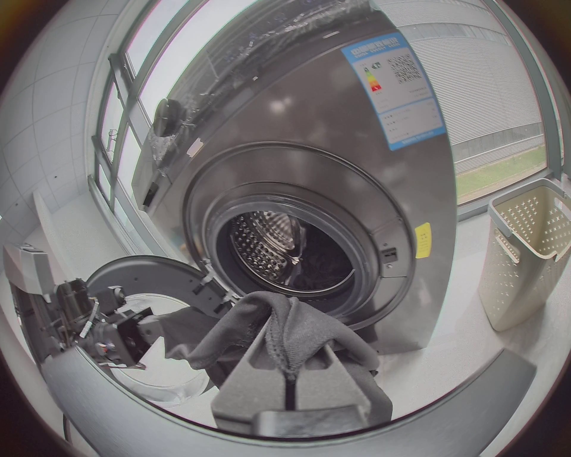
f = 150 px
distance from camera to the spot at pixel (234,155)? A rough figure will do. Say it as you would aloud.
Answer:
Eighteen centimetres.
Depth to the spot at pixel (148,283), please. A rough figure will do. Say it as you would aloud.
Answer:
Twenty-six centimetres.
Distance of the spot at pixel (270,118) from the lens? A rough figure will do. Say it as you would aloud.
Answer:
Fourteen centimetres.
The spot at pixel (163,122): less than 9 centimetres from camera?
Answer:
No.
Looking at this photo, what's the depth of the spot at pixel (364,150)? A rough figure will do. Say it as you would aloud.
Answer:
Thirteen centimetres.
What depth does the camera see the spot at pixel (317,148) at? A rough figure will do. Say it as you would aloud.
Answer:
Fifteen centimetres.
